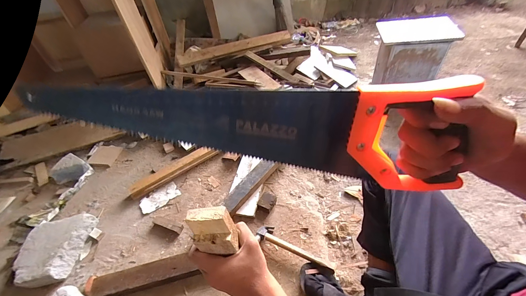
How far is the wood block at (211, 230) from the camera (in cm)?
31.7
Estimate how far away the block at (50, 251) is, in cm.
78.6
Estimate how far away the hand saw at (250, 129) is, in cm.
21.9
